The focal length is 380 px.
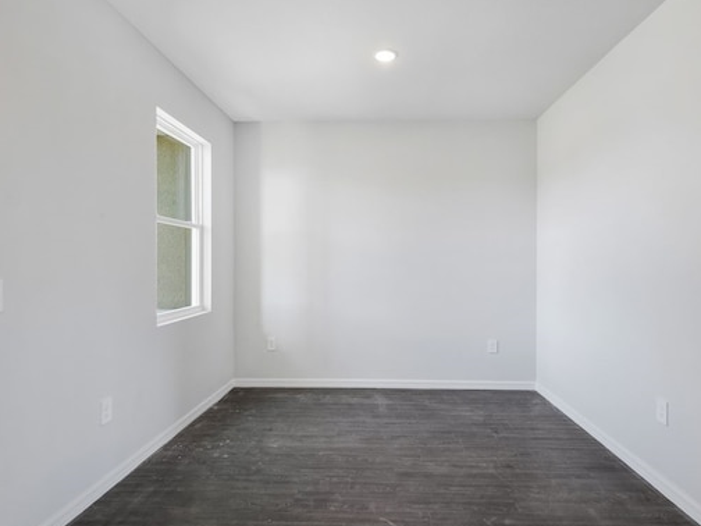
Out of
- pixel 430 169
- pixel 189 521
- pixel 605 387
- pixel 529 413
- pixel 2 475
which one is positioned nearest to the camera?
pixel 2 475

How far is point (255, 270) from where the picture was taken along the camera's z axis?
366 cm

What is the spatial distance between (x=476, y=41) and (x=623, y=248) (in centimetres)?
150

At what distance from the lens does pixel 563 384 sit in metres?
2.90

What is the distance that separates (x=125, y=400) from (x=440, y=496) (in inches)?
68.4

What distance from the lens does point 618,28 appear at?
2.02 meters

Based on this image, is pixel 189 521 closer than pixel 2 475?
No

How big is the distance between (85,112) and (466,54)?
2098mm

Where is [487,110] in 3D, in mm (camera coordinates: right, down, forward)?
(1189, -1306, 3214)

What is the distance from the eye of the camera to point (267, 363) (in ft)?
11.9

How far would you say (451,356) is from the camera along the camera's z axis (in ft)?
11.4

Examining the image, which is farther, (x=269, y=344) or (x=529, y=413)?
(x=269, y=344)

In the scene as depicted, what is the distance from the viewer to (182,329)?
2739mm

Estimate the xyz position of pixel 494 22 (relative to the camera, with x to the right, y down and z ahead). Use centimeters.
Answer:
(78, -129, 201)

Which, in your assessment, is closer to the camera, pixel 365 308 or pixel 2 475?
pixel 2 475

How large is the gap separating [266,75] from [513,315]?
2.84m

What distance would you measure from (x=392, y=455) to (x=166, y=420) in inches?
58.1

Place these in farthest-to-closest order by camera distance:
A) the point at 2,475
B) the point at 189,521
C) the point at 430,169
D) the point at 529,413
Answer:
1. the point at 430,169
2. the point at 529,413
3. the point at 189,521
4. the point at 2,475

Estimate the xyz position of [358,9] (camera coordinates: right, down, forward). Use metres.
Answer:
(0.05, -1.29, 1.95)

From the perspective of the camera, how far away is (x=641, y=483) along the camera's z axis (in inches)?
75.8

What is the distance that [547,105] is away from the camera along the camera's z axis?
3.08 m

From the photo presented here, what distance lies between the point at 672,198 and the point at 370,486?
2.11m

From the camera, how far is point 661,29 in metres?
1.84
